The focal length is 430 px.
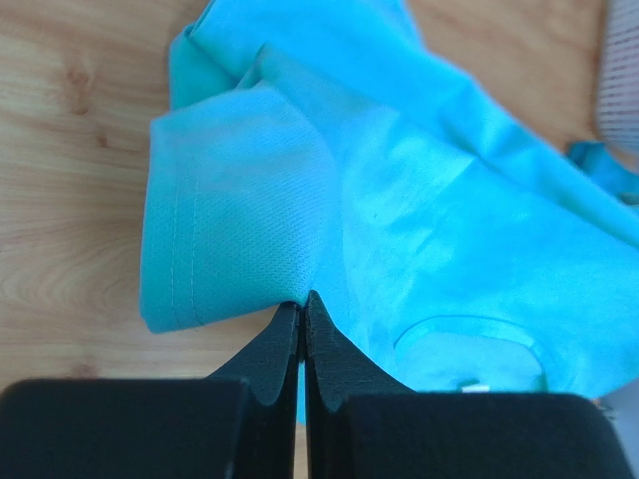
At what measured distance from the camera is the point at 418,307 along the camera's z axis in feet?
1.220

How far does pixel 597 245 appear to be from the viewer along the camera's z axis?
37.3 centimetres

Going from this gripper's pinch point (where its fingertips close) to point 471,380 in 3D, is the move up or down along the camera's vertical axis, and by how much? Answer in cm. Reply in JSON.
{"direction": "down", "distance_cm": 11.1}

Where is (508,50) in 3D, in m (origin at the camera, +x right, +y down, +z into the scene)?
(0.205, -0.206, 0.477)

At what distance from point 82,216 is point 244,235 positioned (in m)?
0.153

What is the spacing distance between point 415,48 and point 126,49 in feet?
0.647

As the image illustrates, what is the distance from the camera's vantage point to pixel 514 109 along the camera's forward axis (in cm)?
49.4

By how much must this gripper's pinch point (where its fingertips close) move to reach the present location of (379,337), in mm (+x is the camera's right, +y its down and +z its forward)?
(56, 61, 212)

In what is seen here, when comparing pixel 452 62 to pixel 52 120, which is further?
pixel 452 62

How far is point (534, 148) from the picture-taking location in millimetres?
356

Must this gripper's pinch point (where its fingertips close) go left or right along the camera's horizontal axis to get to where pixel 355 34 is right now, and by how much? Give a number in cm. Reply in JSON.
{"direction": "right", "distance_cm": 3.0}

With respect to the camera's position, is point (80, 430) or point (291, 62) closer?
point (80, 430)

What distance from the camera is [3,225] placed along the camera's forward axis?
227 mm

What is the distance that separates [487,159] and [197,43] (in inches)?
9.38

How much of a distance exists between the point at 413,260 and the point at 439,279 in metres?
0.033

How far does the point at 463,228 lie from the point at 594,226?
113 mm

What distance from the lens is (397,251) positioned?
1.149 ft

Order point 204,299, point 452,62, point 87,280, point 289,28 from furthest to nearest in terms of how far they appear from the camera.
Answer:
1. point 452,62
2. point 289,28
3. point 87,280
4. point 204,299

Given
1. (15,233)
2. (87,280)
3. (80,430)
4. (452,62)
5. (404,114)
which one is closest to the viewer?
(80,430)

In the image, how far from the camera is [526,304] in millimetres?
390

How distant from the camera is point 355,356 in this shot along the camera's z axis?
89mm

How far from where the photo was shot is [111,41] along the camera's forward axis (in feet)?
0.821

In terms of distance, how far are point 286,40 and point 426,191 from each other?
0.155 m

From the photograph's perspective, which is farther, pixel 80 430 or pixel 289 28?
pixel 289 28

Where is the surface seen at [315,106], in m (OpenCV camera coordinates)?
(-0.003, -0.090, 0.295)

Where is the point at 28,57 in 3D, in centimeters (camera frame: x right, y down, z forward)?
(-15.8, -9.9, 22.7)

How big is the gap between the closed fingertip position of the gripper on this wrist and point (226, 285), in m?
0.026
